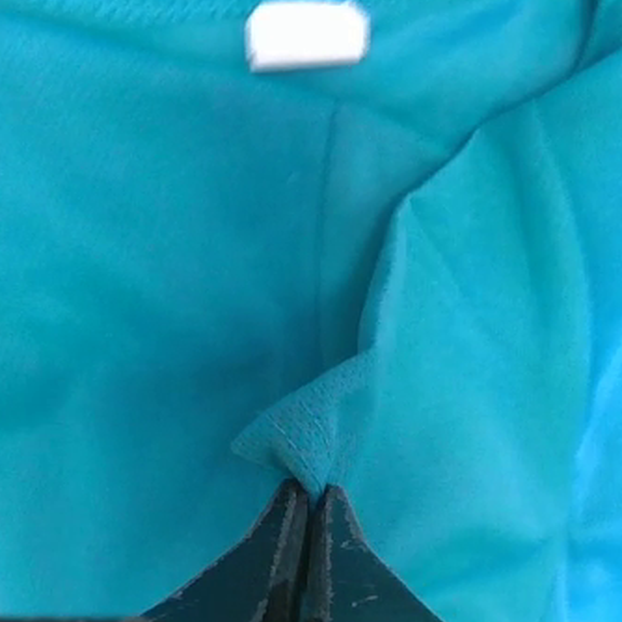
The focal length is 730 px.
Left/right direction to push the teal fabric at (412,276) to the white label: left.
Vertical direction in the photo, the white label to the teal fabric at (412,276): down.
